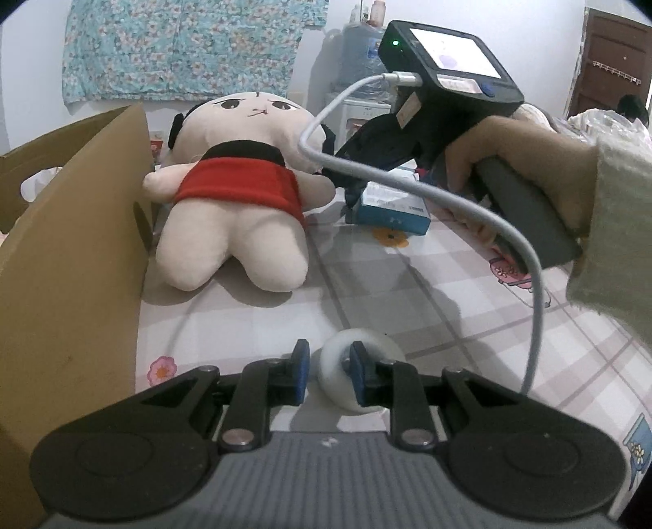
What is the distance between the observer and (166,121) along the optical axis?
1222mm

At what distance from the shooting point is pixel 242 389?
78 mm

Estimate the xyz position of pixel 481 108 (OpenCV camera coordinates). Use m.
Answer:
(0.082, -0.086, 0.130)

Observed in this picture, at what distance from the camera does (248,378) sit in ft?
0.278

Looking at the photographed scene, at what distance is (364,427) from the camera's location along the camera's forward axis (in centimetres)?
12.7

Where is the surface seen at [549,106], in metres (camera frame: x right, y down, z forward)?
(1.737, -1.267, 1.627)

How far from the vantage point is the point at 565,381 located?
14.6cm

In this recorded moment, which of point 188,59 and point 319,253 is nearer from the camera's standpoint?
point 319,253

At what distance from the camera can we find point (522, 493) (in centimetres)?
3.4

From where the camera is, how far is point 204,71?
3.669 ft

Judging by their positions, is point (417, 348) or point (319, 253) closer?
point (417, 348)

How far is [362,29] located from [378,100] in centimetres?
36.7

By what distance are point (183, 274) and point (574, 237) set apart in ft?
0.672

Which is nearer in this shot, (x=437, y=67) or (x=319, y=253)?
(x=437, y=67)

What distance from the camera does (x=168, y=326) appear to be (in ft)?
0.518

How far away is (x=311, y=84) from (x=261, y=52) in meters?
0.309

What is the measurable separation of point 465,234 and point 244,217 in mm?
219

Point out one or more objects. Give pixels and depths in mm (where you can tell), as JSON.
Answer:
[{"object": "white cable", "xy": [509, 236]}, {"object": "white tape roll", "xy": [333, 380], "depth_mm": 129}, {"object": "cream plush doll", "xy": [236, 195], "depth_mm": 166}, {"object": "carton", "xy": [387, 208], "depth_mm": 255}, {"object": "cardboard box", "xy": [82, 244]}]
